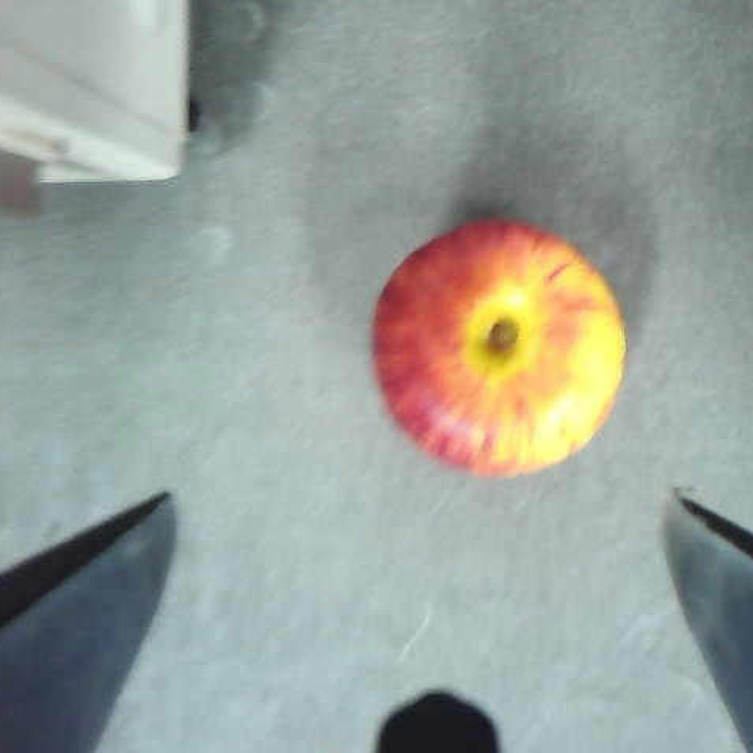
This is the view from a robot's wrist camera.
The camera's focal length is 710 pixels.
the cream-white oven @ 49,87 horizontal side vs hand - left
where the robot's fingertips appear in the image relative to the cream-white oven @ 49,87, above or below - below
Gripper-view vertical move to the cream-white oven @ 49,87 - up
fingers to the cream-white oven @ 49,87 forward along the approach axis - 7 centimetres
